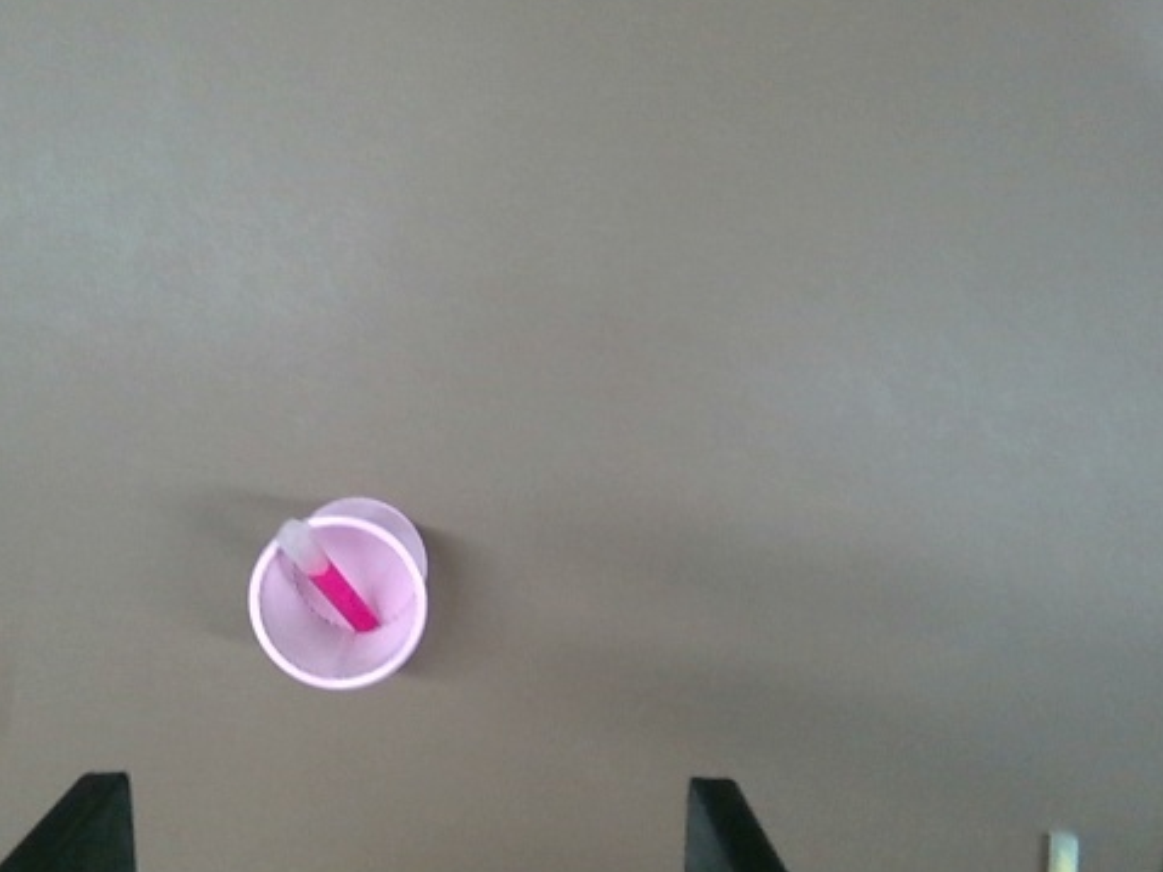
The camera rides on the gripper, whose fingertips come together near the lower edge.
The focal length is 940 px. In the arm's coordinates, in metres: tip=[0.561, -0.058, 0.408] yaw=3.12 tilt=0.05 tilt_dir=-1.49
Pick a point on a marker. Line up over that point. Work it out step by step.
Marker: at (333, 591)
Where the gripper would land: (459, 558)
Error right in the image ≈ -0.066 m
Error up in the image ≈ -0.008 m
Image right, in the arm's axes = (cos(yaw), sin(yaw)) = (cos(3.12), sin(3.12)) = (-1.000, 0.022)
Image up, in the arm's axes = (-sin(yaw), cos(yaw)) = (-0.022, -1.000)
Move = error right * image right + error up * image up = -0.066 * (-1.000, 0.022) + (-0.008) * (-0.022, -1.000) = (0.066, 0.007) m
Goal = tip + move = (0.561, -0.058) + (0.066, 0.007) = (0.627, -0.051) m
Length of the move = sqrt(0.066^2 + 0.007^2) = 0.066 m
Lined up already (within 0.02 m)? 0.066 >= 0.02, so no
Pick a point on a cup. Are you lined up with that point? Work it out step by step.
Cup: at (297, 644)
Where the gripper would land: (459, 558)
Error right in the image ≈ -0.086 m
Error up in the image ≈ -0.037 m
Image right, in the arm's axes = (cos(yaw), sin(yaw)) = (cos(3.12), sin(3.12)) = (-1.000, 0.022)
Image up, in the arm's axes = (-sin(yaw), cos(yaw)) = (-0.022, -1.000)
Move = error right * image right + error up * image up = -0.086 * (-1.000, 0.022) + (-0.037) * (-0.022, -1.000) = (0.087, 0.035) m
Goal = tip + move = (0.561, -0.058) + (0.087, 0.035) = (0.648, -0.023) m
Length of the move = sqrt(0.087^2 + 0.035^2) = 0.094 m
Lined up (within 0.02 m)? 0.094 >= 0.02, so no
